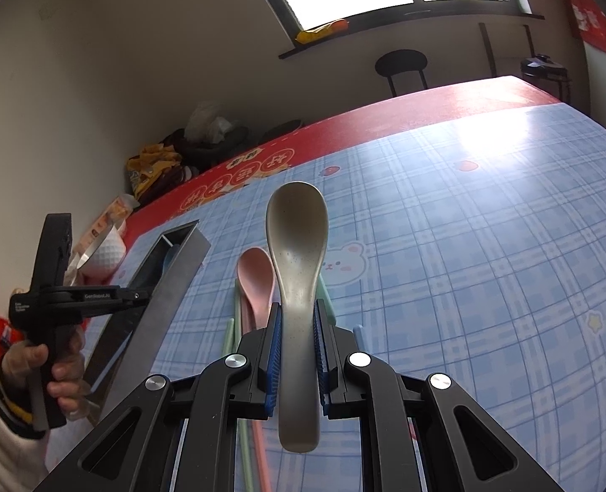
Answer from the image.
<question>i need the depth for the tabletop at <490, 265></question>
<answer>about 153 mm</answer>
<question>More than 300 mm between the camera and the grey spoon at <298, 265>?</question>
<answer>no</answer>
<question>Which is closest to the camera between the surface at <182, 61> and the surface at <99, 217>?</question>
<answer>the surface at <99, 217></answer>
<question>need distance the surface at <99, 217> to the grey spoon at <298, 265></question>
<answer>about 908 mm</answer>
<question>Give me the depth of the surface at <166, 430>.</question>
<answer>about 53 mm</answer>
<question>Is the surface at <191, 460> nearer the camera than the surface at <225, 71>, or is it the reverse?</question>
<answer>the surface at <191, 460></answer>
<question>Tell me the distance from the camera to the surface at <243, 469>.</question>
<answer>about 122 mm</answer>
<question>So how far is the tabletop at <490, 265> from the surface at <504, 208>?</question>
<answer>about 68 mm</answer>
